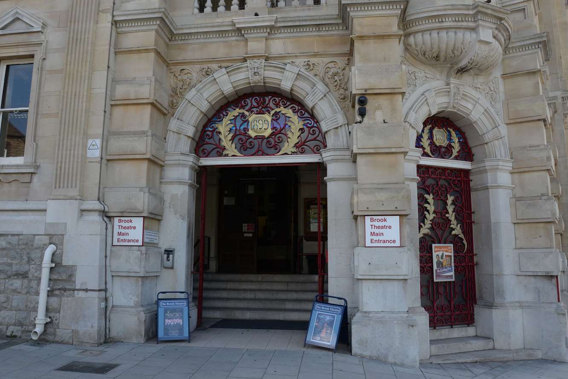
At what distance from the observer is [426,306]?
8.47 metres

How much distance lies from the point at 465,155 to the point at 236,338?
5757mm

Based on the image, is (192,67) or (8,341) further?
(192,67)

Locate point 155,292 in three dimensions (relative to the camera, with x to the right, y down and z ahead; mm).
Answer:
(-2381, 1907, 8240)

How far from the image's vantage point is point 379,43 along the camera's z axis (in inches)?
309

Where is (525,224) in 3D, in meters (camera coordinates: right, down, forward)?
(4.62, 0.66, 8.71)

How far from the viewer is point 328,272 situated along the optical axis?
807 cm

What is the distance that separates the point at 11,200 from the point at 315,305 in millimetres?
5927

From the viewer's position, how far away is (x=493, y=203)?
8834mm

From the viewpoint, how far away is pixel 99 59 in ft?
27.4

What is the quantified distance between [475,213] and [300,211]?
18.0 ft

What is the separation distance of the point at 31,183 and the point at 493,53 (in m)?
9.10

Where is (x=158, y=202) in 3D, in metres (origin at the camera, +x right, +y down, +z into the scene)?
(-2.34, 0.24, 8.26)

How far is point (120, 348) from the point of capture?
7.24 metres

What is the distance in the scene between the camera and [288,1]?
31.4 feet

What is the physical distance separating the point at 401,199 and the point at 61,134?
6147 mm

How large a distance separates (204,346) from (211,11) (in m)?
6.49

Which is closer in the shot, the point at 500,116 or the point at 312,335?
the point at 312,335

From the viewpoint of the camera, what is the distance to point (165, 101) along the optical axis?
8.71m

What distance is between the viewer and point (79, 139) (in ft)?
26.4
